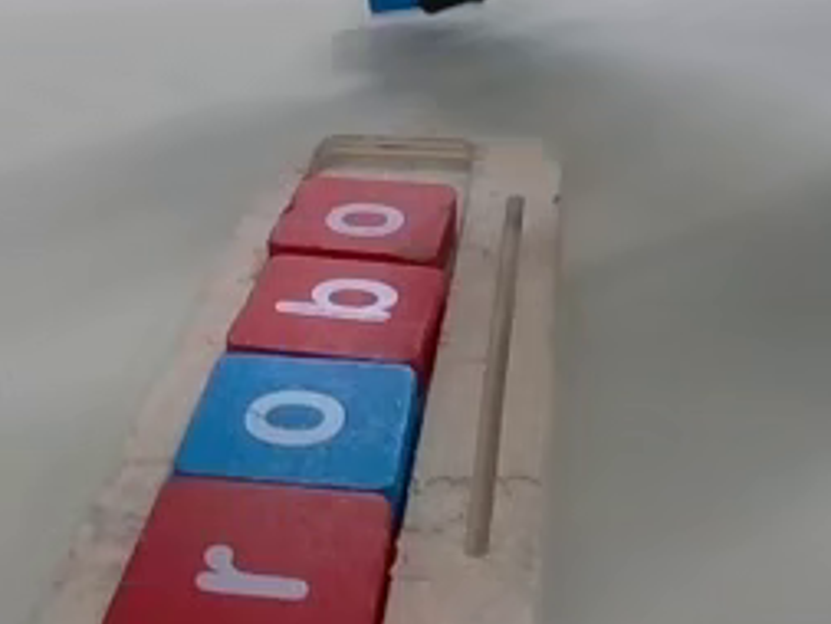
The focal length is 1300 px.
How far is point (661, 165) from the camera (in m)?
0.269
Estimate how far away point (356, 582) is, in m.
0.146
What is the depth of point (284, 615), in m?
0.141
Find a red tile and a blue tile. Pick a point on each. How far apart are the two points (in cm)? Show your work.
Red tile: pixel (254, 582), depth ≈ 14.6 cm
Blue tile: pixel (277, 418), depth ≈ 17.2 cm
Gap in the image plane ≈ 1.7 cm
Depth gap = 17.2 - 14.6 = 2.6 cm
Straight-line distance = sqrt(gap in the image plane^2 + depth gap^2) = sqrt(1.7^2 + 2.6^2) = 3.1 cm
